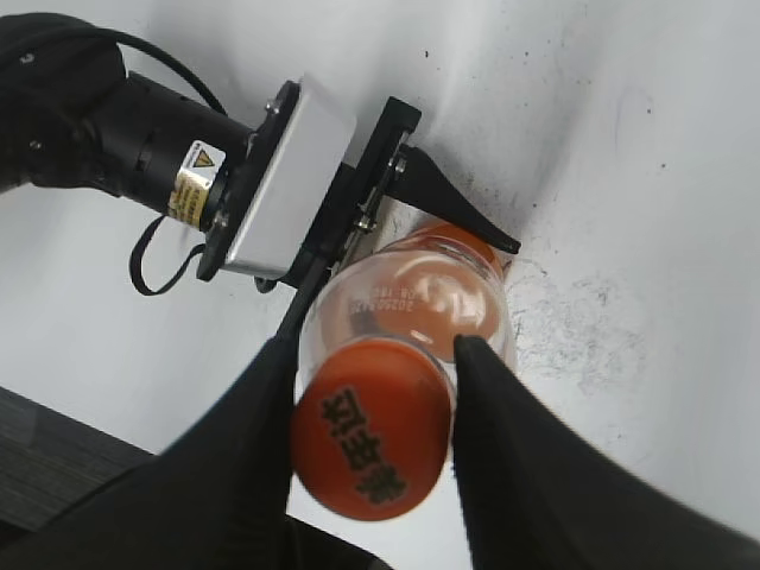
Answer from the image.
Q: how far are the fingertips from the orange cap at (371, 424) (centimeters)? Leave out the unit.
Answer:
2
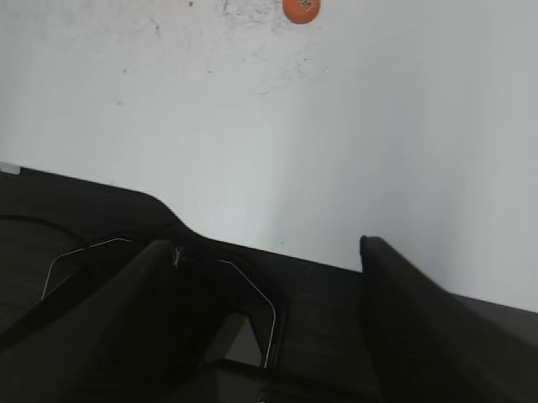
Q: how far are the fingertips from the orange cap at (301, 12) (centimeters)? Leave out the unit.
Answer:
25
